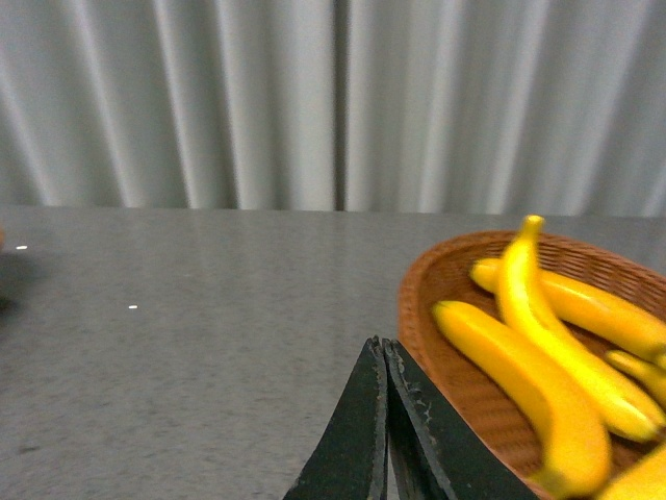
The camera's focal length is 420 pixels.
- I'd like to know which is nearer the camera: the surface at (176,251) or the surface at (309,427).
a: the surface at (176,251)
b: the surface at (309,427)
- b
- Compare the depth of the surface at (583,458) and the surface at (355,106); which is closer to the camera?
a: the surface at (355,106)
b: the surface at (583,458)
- b
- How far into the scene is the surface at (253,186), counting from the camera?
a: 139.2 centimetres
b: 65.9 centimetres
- b
